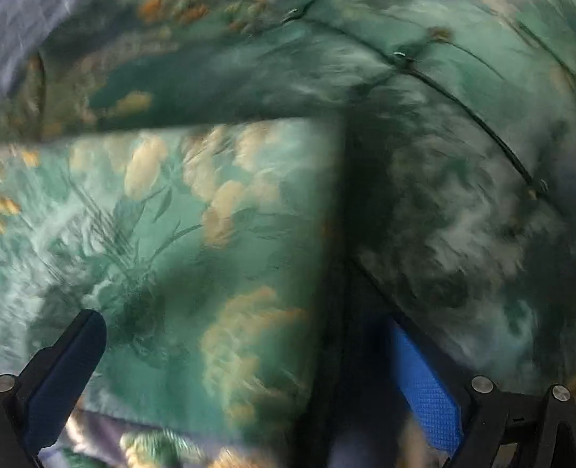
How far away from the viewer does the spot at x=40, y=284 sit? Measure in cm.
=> 13.0
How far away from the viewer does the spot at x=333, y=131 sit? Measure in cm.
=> 13.9
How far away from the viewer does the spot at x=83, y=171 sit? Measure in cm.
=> 15.0
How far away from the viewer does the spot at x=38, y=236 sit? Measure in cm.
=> 14.1
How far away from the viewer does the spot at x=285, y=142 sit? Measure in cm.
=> 12.9
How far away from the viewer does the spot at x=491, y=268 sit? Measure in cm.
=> 12.6
